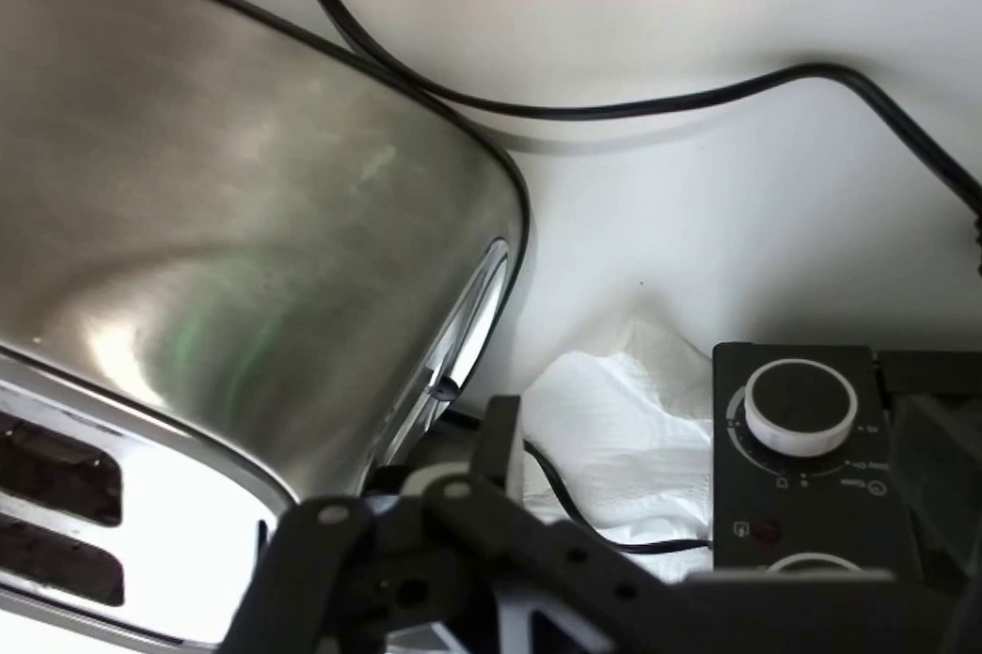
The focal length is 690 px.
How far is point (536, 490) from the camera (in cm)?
43.6
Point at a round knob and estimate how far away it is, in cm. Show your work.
Position in the image: (799, 402)
Opposite edges: (745, 394), (853, 421)
Apparent span = sqrt((853 - 745)**2 + (421 - 394)**2) = 111 px
Physical span ~ 4.1 cm
Distance from the camera = focal length * physical span / apparent span = 690 * 4.1 / 111 = 25.5 cm
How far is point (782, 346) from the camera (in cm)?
31.7
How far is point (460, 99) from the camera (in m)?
0.290
